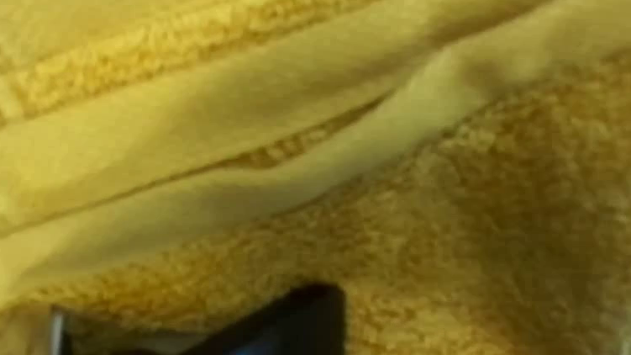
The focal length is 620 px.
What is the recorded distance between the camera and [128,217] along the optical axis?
0.118 metres

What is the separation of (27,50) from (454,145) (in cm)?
7.9

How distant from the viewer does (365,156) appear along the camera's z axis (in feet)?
0.393

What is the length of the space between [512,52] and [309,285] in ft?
0.202

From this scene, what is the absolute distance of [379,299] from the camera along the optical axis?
13.3cm

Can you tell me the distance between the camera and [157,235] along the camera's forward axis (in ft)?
0.397

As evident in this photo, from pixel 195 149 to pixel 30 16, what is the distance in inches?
1.35

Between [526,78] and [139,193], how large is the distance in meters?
0.076

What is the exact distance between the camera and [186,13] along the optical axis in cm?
10.9

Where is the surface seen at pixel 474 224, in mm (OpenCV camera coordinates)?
(33, 10, 127)

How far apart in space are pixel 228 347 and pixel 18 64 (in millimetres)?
60

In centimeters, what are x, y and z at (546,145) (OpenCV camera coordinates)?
(4.5, -0.6, 11.8)

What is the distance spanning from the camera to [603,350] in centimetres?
12.8

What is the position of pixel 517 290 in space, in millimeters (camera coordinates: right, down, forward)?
(44, 25, 131)

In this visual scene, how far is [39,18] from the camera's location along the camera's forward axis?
106 millimetres

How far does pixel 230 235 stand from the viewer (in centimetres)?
12.4

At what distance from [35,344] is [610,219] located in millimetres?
107

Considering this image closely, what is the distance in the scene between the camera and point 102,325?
0.125 meters
